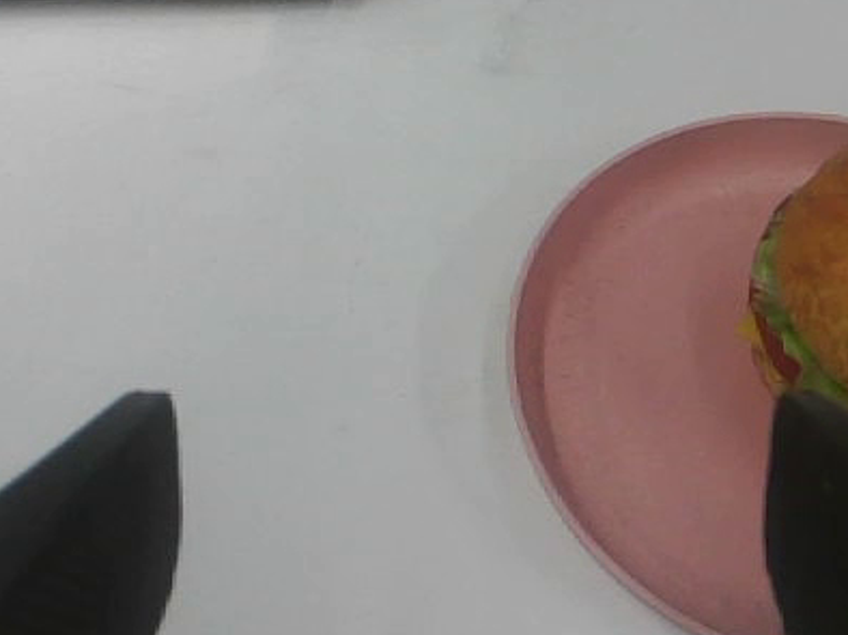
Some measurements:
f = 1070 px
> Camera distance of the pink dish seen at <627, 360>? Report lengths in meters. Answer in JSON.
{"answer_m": 0.386}
